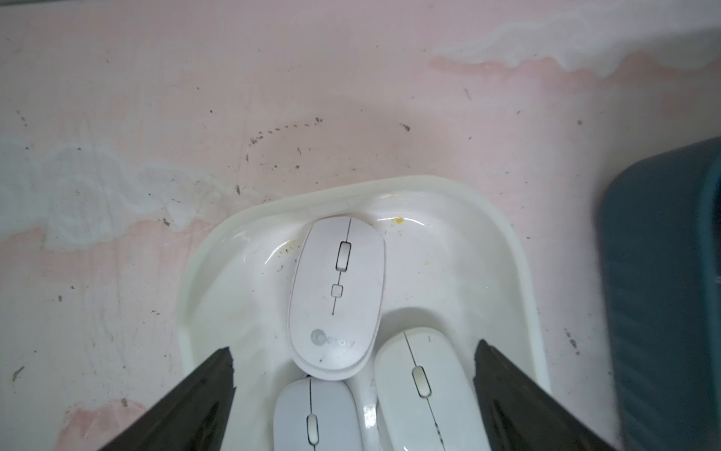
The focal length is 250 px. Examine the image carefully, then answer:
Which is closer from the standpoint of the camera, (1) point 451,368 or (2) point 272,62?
(1) point 451,368

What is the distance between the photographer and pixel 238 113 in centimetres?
18.2

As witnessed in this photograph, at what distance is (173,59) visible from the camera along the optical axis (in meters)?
0.18

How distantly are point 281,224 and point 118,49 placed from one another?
0.556 ft

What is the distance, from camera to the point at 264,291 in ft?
0.58

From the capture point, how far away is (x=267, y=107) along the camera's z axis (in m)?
0.18

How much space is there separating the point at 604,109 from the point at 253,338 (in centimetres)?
28.7

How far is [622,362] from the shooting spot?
0.537ft

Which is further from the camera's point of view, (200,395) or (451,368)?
(451,368)

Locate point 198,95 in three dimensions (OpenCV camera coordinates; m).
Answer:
(-0.113, -0.084, 0.183)

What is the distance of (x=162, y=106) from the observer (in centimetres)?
18.3

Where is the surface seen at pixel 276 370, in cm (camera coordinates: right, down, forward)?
(-5.5, 10.0, 17.9)

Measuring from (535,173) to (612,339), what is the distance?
11.8cm

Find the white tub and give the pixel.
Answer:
(351, 189)

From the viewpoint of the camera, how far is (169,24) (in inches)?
7.22

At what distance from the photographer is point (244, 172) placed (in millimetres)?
182

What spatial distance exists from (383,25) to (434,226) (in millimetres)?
138
